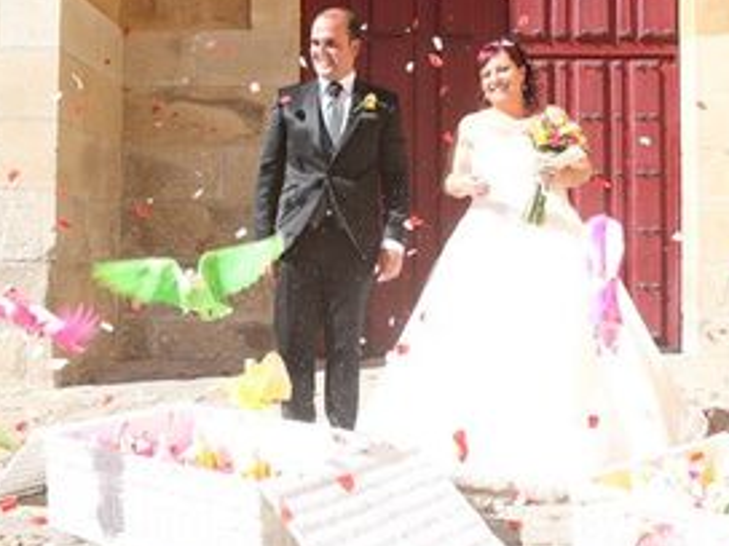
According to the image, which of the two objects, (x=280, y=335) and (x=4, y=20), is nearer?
(x=280, y=335)

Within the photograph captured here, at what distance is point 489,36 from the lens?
753 cm

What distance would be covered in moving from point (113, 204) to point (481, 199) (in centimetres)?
379

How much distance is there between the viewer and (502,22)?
7.51m

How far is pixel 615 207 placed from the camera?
7.47 metres

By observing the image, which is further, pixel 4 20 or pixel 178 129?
pixel 178 129

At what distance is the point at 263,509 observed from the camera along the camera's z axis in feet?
8.36

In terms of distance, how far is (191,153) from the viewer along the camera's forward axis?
7.20m

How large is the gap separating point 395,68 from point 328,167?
3659 mm

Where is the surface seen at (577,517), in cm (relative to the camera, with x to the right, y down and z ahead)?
(63, 72, 279)

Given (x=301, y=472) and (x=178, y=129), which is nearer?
(x=301, y=472)

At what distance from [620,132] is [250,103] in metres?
2.98

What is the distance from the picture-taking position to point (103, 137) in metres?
6.78

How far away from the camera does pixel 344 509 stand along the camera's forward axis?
8.51ft

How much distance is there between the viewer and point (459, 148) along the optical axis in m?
4.34

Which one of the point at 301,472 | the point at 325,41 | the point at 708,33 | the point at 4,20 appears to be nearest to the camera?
the point at 301,472

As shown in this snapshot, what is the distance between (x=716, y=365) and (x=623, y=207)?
1440 millimetres

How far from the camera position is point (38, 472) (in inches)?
143

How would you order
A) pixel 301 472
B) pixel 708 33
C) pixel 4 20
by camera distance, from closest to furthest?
1. pixel 301 472
2. pixel 4 20
3. pixel 708 33

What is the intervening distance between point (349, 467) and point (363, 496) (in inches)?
3.8

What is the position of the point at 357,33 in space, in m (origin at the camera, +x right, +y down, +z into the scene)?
(-0.03, -1.07, 4.09)

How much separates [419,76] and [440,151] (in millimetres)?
640

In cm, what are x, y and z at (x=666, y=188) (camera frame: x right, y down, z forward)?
(243, -69, 748)
